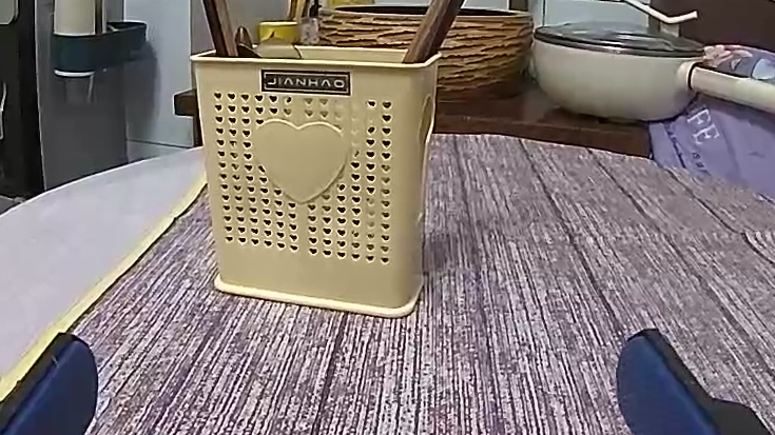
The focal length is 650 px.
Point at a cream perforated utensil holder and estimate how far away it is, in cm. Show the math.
Position in the image: (315, 145)
Endpoints: (206, 169), (423, 184)
Span in pixels = sqrt((423 - 206)^2 + (184 - 169)^2) = 218 px
True span ≈ 13.4 cm
Depth = focal length * true span / span in pixels = 650 * 13.4 / 218 = 40.0 cm
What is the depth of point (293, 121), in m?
0.371
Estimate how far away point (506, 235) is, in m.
0.512
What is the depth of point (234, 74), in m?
0.373
